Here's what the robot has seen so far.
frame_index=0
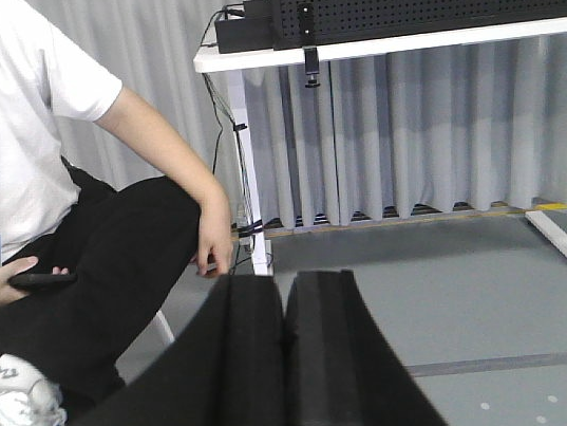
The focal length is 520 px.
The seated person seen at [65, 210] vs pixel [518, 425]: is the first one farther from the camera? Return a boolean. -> False
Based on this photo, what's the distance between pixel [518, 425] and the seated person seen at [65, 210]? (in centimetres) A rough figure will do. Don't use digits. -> One hundred seven centimetres.
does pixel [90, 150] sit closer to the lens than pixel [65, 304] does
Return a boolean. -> False
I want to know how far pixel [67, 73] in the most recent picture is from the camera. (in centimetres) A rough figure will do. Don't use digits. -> Eighty-nine centimetres.
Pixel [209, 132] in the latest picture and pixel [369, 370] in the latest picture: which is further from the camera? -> Pixel [209, 132] in the latest picture.
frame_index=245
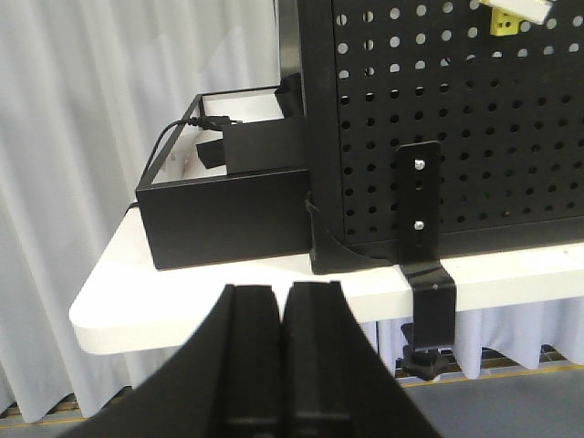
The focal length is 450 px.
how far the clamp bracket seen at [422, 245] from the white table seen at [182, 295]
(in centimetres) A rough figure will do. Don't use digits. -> Eighteen centimetres.
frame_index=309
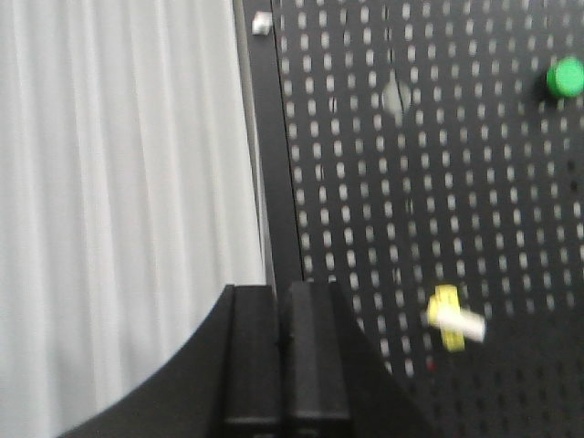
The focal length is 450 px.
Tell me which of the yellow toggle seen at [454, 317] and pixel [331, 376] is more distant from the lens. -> The yellow toggle seen at [454, 317].
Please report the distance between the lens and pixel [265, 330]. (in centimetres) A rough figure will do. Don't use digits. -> Nine centimetres.
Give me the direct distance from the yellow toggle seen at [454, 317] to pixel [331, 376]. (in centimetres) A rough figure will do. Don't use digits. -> Twenty-six centimetres.
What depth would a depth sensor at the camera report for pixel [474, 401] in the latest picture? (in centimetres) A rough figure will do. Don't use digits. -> Thirty-two centimetres.
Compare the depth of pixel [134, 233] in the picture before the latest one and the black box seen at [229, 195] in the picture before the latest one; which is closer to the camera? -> The black box seen at [229, 195] in the picture before the latest one.
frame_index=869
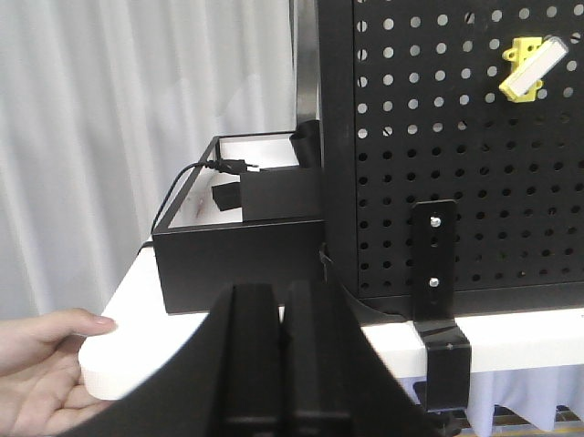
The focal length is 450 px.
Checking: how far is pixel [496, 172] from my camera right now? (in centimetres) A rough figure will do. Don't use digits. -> Thirty centimetres.
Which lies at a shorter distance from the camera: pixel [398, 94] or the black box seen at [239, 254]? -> Pixel [398, 94].
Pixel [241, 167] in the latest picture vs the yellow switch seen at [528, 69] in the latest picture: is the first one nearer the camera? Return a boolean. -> False
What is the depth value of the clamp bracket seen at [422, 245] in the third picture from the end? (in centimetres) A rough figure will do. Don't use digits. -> Thirty-three centimetres.
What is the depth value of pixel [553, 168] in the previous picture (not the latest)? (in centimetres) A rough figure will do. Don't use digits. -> Thirty-four centimetres.
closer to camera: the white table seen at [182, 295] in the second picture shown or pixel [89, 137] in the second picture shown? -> The white table seen at [182, 295] in the second picture shown.
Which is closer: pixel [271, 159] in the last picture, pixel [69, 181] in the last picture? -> Pixel [271, 159] in the last picture.
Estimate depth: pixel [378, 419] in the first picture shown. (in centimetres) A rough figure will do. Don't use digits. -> Eight centimetres.
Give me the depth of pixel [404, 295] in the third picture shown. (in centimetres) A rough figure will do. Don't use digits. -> Thirty-two centimetres.
